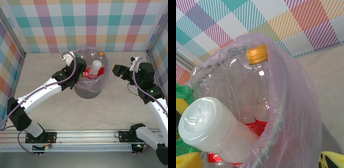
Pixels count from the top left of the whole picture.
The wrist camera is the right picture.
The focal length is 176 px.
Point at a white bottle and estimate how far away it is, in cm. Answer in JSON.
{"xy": [217, 130], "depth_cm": 17.1}
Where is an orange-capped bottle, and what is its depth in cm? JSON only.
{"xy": [257, 54], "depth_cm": 22.5}
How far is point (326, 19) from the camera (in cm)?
52.1
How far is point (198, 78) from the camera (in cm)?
33.6
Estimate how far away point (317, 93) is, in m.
0.51
